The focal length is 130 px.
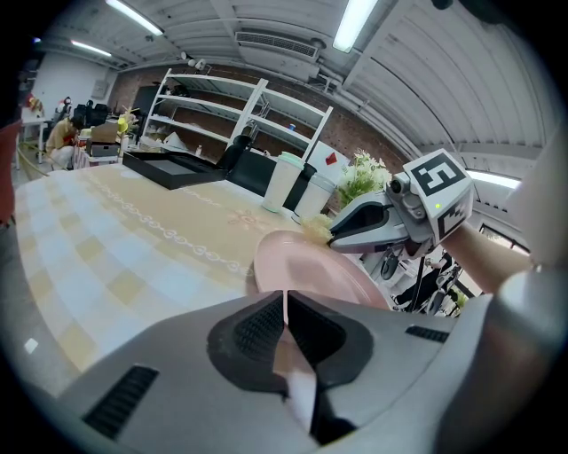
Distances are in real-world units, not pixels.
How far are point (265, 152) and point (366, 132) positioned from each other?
194.3cm

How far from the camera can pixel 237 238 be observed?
0.225 m

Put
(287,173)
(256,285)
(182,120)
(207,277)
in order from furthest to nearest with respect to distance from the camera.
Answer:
(182,120) → (287,173) → (256,285) → (207,277)

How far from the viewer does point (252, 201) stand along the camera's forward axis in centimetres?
43.6

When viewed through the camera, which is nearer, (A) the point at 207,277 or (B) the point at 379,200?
(A) the point at 207,277

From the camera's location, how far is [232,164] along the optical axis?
3.965 ft

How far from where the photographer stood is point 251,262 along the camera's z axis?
0.191m

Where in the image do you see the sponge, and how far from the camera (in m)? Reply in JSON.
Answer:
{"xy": [314, 229], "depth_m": 0.180}

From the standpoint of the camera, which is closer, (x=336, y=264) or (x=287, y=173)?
(x=336, y=264)

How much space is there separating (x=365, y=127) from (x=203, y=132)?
270.5cm

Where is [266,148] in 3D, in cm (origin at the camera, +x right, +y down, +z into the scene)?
(-30.3, -133.7, 210.5)

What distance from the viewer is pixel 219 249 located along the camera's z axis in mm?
182

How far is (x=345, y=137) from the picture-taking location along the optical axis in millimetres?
2009

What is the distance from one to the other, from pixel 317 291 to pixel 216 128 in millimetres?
2877

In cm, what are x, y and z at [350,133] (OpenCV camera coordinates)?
(117.3, -165.9, 197.1)

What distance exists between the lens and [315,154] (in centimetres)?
162.7

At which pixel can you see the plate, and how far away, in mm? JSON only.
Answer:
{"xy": [305, 265], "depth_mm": 242}

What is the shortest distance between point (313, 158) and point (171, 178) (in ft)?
5.710

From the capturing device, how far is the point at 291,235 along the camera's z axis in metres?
0.273
